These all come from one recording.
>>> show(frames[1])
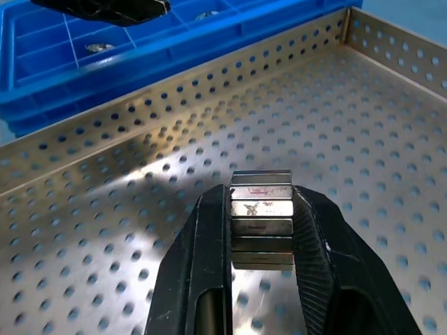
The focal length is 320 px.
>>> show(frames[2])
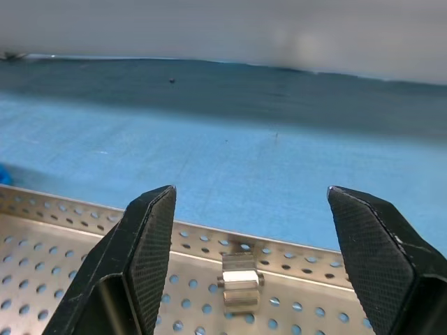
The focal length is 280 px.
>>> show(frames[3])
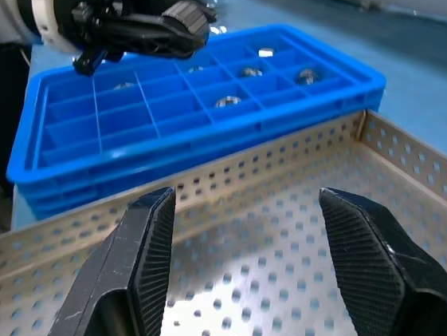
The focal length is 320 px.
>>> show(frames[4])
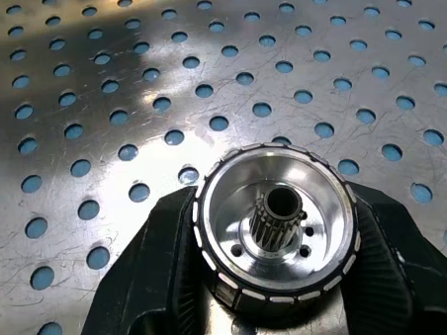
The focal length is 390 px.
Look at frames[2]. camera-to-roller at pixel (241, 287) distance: 6.8 inches
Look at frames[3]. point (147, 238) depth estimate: 2.8 inches
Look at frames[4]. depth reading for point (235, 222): 3.4 inches
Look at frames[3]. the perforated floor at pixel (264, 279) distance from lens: 8.9 inches
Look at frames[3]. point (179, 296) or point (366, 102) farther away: Point (366, 102)
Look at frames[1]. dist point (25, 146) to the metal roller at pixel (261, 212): 8.4 inches
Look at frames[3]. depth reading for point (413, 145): 11.2 inches
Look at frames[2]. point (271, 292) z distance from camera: 7.3 inches
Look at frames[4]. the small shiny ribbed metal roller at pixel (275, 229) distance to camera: 3.2 inches
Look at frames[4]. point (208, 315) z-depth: 3.6 inches
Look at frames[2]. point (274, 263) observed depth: 7.6 inches
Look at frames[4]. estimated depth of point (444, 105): 5.2 inches
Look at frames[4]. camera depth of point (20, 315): 3.8 inches
